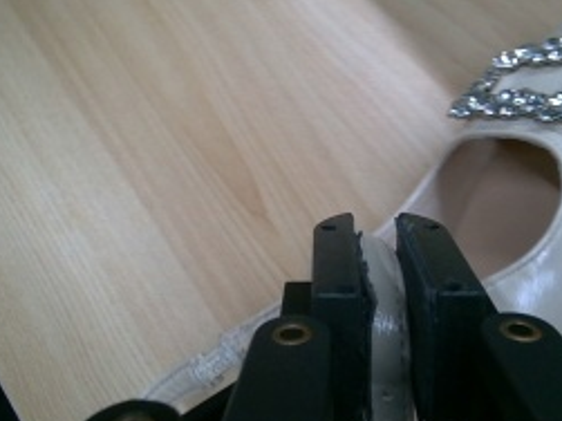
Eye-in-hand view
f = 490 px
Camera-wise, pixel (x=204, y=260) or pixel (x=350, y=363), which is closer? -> pixel (x=350, y=363)
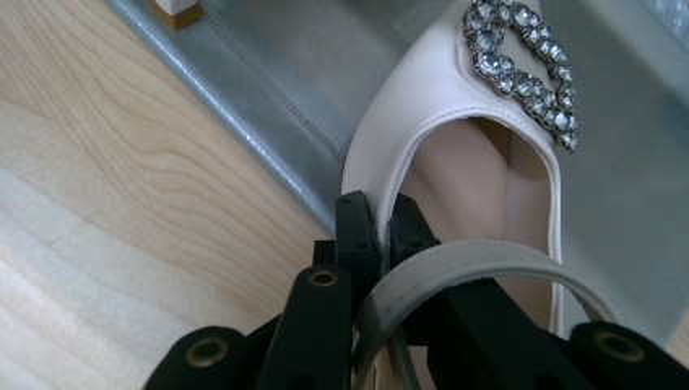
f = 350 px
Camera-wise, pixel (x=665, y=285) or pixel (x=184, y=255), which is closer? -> pixel (x=184, y=255)
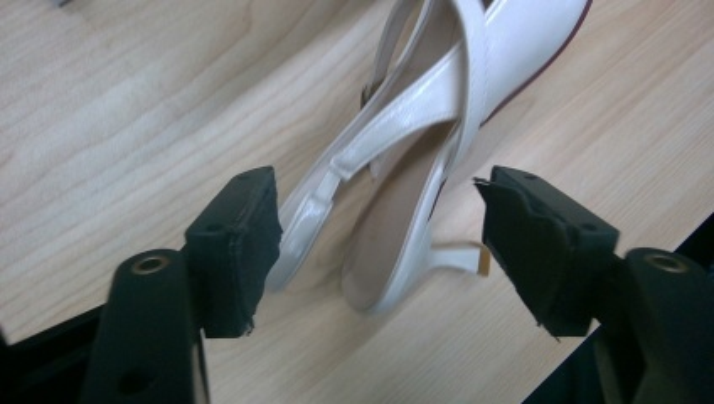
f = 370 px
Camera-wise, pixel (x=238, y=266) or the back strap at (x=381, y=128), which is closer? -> pixel (x=238, y=266)
